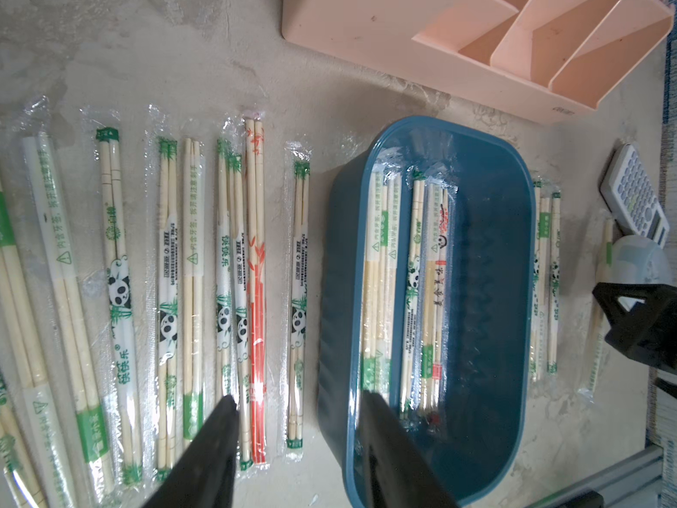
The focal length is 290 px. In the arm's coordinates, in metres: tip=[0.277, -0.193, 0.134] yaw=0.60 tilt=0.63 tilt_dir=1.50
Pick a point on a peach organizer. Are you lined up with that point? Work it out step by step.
Peach organizer: at (529, 54)
Going straight down, the gripper lands at: (238, 328)
Offset right in the image ≈ 0.259 m
Offset up in the image ≈ 0.216 m
Image right, in the arm's axes = (cos(yaw), sin(yaw)) = (cos(0.60), sin(0.60)) = (0.825, 0.565)
Image up, in the arm's axes = (-sin(yaw), cos(yaw)) = (-0.565, 0.825)
Move = offset right × image right + offset up × image up = 0.259 × (0.825, 0.565) + 0.216 × (-0.565, 0.825) = (0.092, 0.325) m
Goal = tip + move = (0.277, -0.193) + (0.092, 0.325) = (0.369, 0.132) m
Distance to move = √(0.092² + 0.325²) = 0.338 m
Lined up (within 0.02 m)? 0.338 ≥ 0.02, so no
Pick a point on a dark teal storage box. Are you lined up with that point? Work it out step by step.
Dark teal storage box: at (469, 452)
Going straight down, the gripper lands at: (238, 328)
Offset right in the image ≈ 0.181 m
Offset up in the image ≈ -0.107 m
Image right, in the arm's axes = (cos(yaw), sin(yaw)) = (cos(0.60), sin(0.60)) = (0.825, 0.565)
Image up, in the arm's axes = (-sin(yaw), cos(yaw)) = (-0.565, 0.825)
Move = offset right × image right + offset up × image up = 0.181 × (0.825, 0.565) + (-0.107) × (-0.565, 0.825) = (0.210, 0.014) m
Goal = tip + move = (0.277, -0.193) + (0.210, 0.014) = (0.487, -0.179) m
Distance to move = √(0.210² + 0.014²) = 0.210 m
Lined up (within 0.02 m)? 0.210 ≥ 0.02, so no
